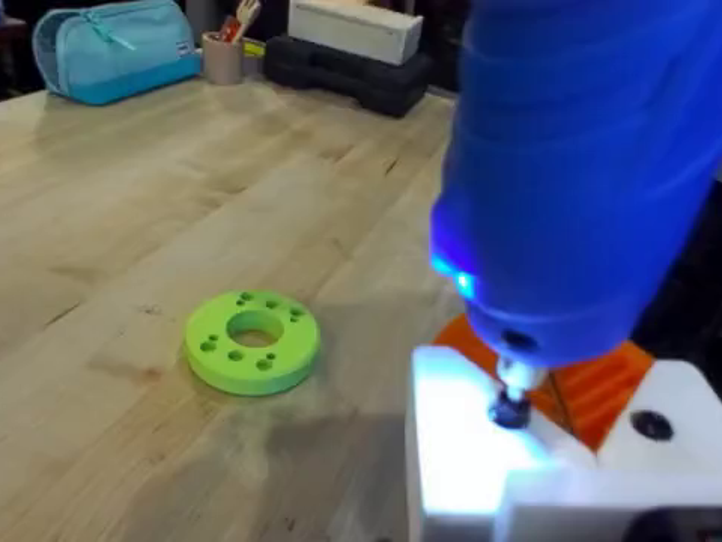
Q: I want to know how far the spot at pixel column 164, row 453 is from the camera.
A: Somewhere near 31.1 cm.
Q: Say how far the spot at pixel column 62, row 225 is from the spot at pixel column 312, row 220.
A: They're about 21.3 cm apart.
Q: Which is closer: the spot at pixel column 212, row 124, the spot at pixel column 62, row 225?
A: The spot at pixel column 62, row 225 is in front.
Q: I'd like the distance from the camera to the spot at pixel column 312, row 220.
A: About 54.2 cm from the camera.
